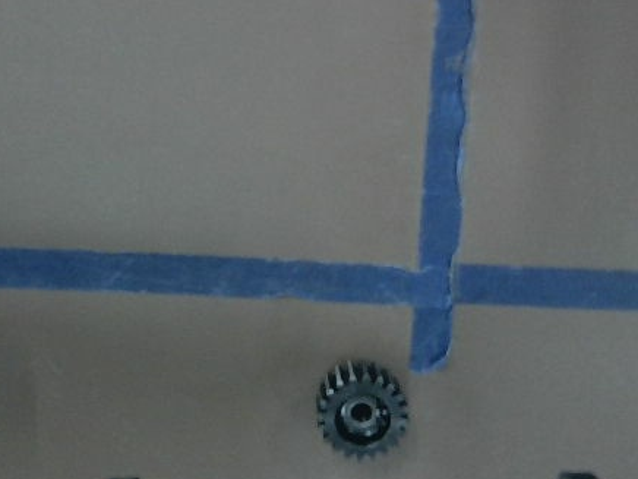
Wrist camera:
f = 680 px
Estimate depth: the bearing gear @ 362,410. about 16.7 cm
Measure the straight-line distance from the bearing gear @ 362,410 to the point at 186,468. about 4.7 cm
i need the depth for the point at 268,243 about 16.4 cm
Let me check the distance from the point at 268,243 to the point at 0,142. about 6.8 cm
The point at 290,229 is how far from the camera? about 16.4 cm
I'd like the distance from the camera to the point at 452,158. about 16.3 cm
